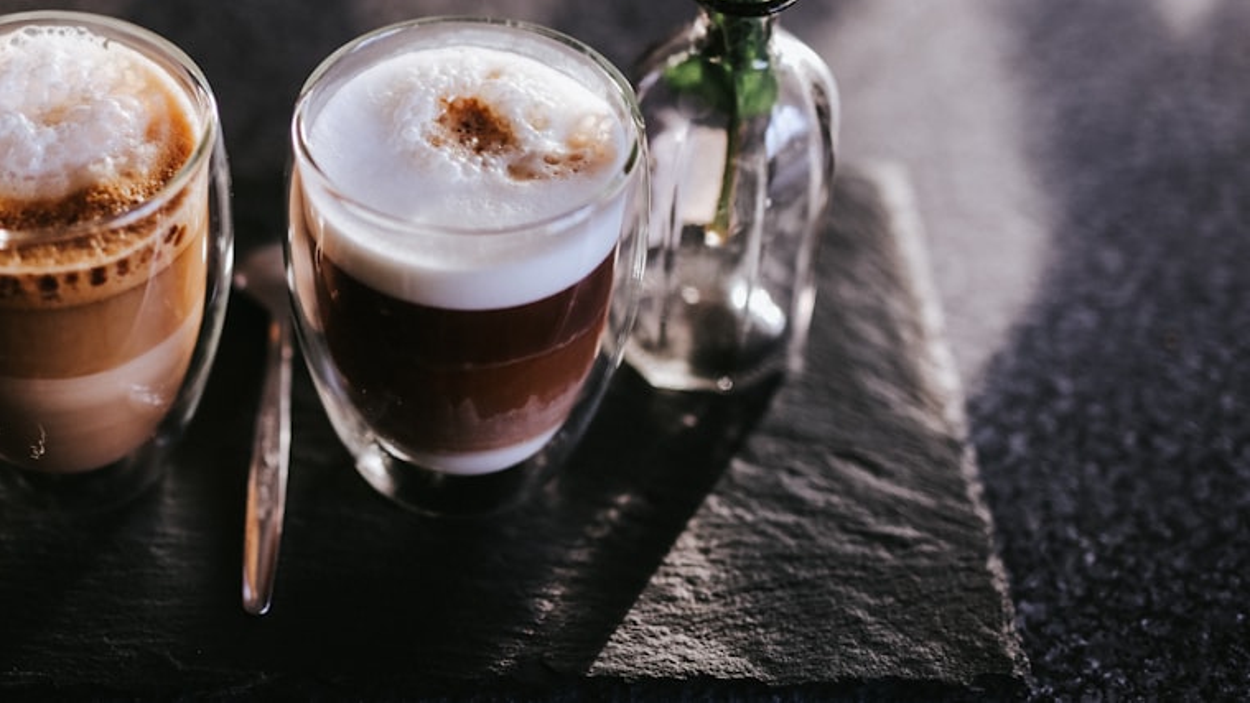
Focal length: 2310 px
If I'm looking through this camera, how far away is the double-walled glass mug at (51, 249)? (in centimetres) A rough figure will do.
52 cm
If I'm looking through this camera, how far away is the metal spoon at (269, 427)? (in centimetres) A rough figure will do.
59 cm
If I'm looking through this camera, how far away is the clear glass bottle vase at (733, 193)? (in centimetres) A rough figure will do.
60 cm
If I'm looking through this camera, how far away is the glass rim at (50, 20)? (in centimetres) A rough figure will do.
57 cm
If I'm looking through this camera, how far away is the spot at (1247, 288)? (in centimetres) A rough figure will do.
66 cm
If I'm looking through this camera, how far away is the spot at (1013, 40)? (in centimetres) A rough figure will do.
78 cm
